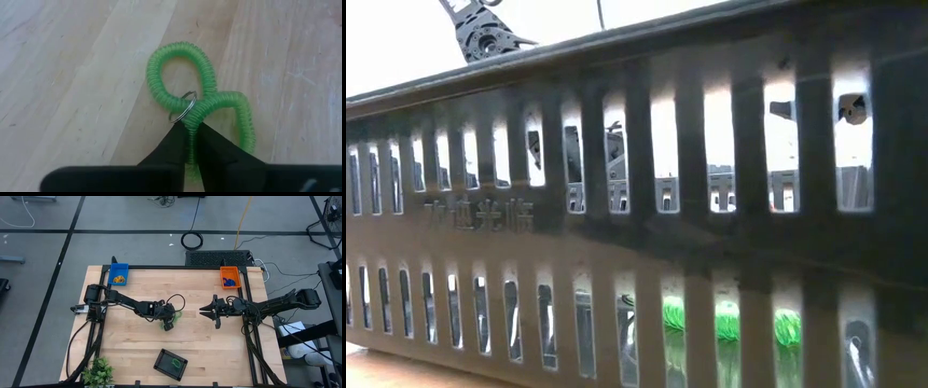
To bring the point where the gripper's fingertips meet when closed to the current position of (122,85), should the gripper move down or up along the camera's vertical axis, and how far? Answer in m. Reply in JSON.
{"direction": "up", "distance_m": 0.026}

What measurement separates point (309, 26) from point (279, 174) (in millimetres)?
123

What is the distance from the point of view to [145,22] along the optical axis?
10.8cm

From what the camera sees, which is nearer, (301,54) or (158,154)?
(158,154)

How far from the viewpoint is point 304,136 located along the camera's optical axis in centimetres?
9.7

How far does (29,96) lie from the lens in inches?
3.81

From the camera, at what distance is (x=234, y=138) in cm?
9.7

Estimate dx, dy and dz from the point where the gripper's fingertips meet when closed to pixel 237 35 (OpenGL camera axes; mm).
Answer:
(31, 59, 0)

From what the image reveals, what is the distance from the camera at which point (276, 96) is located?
0.329ft

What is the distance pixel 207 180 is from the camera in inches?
3.10

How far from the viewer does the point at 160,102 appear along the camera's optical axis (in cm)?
9.5

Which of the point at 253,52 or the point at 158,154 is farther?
the point at 253,52

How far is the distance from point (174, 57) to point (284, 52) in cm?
7.0

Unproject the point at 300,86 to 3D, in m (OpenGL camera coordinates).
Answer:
(0.078, 0.007, -0.104)

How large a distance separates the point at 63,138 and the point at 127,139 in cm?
3.5

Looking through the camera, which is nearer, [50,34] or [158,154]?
[158,154]

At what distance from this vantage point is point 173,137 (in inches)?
3.19

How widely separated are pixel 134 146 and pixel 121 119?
0.053ft

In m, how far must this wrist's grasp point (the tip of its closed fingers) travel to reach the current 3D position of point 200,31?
0.06

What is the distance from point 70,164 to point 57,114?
2.8cm

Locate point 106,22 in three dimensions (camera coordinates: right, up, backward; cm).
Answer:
(-4.2, 4.8, -10.9)

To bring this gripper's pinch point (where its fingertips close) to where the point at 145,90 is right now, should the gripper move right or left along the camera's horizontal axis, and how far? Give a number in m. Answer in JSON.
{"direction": "left", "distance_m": 0.025}

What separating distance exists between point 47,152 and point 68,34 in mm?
70

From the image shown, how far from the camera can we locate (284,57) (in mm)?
108

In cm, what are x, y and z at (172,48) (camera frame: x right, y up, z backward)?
(0.0, 2.9, -10.1)
